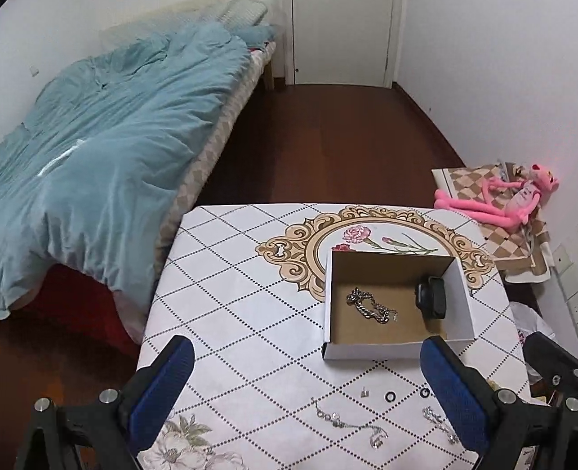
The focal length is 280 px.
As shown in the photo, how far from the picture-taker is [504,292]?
1.144 ft

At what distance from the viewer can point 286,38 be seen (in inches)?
71.69

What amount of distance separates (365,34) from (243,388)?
242.5 centimetres

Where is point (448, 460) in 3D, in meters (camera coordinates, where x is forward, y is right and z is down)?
(0.204, 0.190, 0.268)

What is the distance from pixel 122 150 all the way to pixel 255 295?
0.33 metres

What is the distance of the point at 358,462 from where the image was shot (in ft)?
0.74

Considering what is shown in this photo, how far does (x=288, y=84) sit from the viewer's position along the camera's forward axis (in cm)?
216.8

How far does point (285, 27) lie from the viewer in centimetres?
171.8

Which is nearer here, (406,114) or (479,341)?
(479,341)

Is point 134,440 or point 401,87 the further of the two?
point 401,87

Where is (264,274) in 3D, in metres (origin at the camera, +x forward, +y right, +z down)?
(0.402, -0.037, 0.058)

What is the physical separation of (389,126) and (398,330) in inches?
63.73

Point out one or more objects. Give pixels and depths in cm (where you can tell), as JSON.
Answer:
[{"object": "silver chain bracelet", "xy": [369, 305]}, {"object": "white door", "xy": [344, 15]}, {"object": "black band", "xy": [432, 299]}, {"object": "open cardboard box", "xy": [393, 350], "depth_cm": 26.8}, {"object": "blue duvet", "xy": [79, 167], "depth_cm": 35.1}, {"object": "thin silver necklace", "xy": [335, 423]}]

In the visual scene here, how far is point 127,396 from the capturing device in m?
0.07

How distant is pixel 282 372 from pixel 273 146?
132.1 cm

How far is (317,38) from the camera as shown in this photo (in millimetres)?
1817

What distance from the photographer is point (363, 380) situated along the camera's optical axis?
0.957 feet

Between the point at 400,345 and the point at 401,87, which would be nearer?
the point at 400,345
